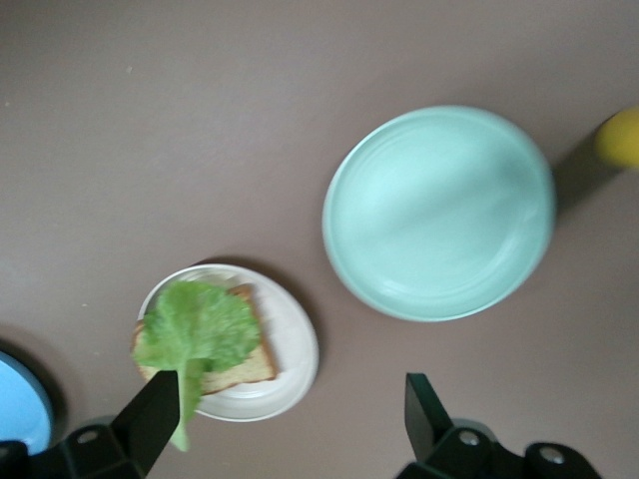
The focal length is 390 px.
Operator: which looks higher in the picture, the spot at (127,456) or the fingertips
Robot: the fingertips
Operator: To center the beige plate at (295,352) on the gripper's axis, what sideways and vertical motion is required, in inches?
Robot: left by 0.7, down by 3.7
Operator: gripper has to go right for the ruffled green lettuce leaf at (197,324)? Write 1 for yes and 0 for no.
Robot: 0
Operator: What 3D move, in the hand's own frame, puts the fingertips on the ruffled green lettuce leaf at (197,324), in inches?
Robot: left by 4.4, down by 2.0, forward by 8.6
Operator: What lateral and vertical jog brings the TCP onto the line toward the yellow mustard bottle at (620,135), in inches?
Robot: right by 9.9, up by 5.0
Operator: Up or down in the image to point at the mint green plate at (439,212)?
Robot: up
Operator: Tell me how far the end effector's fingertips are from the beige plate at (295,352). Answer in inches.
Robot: 10.8
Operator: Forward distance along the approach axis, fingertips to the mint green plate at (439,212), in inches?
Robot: 8.1
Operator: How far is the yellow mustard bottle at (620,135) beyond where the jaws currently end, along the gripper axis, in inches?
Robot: 6.1
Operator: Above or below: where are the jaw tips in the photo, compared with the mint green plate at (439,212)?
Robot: below
